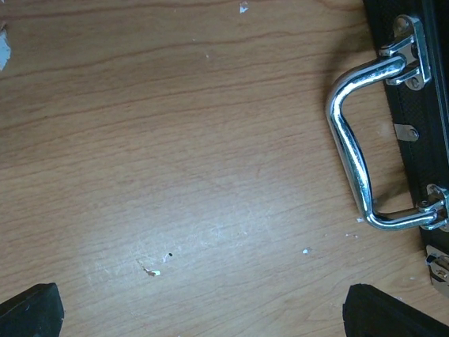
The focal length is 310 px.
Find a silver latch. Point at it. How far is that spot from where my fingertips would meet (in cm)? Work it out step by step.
Where the fingertips would meet: pixel (203, 302), depth ≈ 9.5 cm
Silver latch: pixel (408, 43), depth ≈ 13.8 cm
Forward = object depth − fingertip depth = 13.8 − 9.5 = 4.3 cm
Right of the fingertips ≈ 9.3 cm
Down from the fingertips ≈ -10.1 cm
Straight-line distance = √(forward² + right² + down²) = √(4.3² + 9.3² + (-10.1)²) = 14.4 cm
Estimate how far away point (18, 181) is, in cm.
13.4
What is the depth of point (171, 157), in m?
0.150
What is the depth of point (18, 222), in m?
0.139
